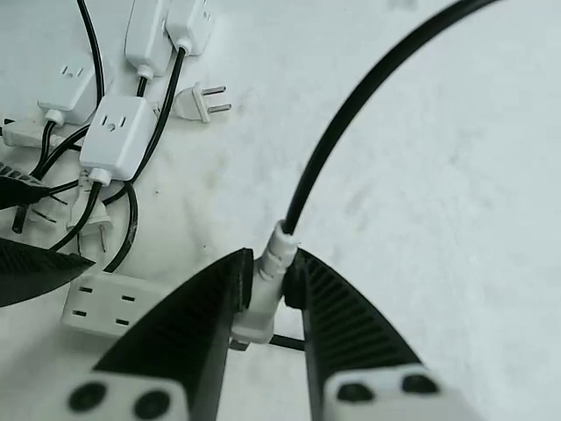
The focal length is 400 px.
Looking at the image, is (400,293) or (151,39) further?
(151,39)

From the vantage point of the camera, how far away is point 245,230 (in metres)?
0.232

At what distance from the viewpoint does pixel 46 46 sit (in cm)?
29.8

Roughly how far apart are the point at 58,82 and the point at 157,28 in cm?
7.2

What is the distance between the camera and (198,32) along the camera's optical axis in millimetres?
268

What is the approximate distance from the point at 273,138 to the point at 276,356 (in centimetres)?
12.9

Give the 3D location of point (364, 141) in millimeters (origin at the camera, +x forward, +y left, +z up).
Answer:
(245, -54, 39)

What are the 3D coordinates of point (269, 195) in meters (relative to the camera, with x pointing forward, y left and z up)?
(0.239, 0.004, 0.006)

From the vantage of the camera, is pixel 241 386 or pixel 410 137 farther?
pixel 410 137

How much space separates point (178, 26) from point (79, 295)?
0.174 metres

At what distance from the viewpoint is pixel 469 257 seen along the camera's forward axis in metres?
0.214

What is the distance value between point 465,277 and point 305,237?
8.7 centimetres

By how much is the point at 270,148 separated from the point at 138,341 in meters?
0.176

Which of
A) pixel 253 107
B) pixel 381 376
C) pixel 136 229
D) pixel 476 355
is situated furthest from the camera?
pixel 253 107

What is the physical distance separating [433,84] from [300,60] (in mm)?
88

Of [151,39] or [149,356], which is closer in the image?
[149,356]

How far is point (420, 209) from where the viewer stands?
22.6 cm

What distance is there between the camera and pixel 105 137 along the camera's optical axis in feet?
0.740

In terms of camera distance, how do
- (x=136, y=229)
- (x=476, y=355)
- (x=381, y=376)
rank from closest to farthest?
(x=381, y=376), (x=476, y=355), (x=136, y=229)

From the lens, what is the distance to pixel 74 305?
19.2 centimetres

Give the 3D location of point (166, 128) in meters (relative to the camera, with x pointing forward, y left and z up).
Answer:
(0.262, 0.072, 0.051)

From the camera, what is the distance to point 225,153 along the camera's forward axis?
25.2 centimetres

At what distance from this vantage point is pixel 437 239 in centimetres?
21.9
